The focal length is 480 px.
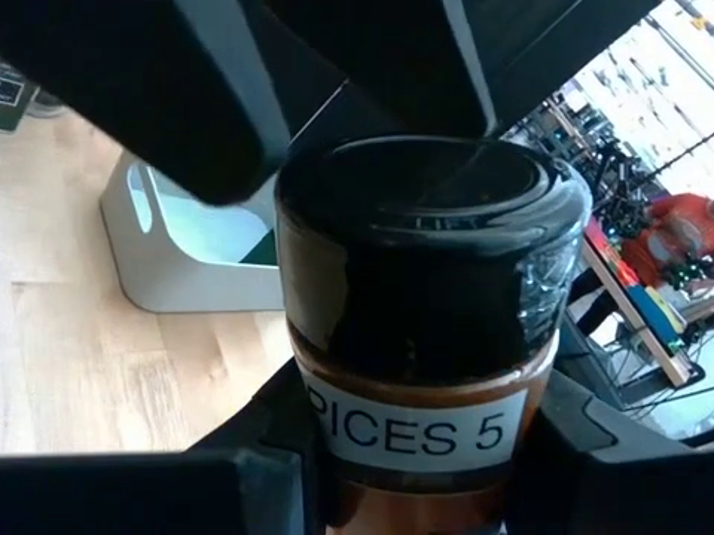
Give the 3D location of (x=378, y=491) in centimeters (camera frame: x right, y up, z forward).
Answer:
(0.3, -3.4, 7.2)

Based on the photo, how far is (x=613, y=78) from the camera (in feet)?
11.728

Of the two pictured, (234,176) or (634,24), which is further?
(634,24)

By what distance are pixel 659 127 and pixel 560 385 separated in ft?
13.238

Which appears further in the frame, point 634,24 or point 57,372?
point 634,24

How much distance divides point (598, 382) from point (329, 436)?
251.7 cm

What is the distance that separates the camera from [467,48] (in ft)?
0.297

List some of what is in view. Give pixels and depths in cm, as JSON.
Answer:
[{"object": "spice jar", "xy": [424, 321], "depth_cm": 5.8}]

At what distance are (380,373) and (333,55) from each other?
73mm

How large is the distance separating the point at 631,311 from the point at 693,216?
1.053 m

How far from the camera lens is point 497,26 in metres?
1.528

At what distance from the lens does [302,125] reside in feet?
5.250

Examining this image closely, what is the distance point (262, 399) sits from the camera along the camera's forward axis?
2.81 inches

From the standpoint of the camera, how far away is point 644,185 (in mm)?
3222

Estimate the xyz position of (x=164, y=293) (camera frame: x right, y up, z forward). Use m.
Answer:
(-0.140, -0.019, 0.350)

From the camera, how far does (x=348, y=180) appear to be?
0.067m

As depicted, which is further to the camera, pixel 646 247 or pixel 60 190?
pixel 646 247

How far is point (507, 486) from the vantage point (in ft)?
0.245
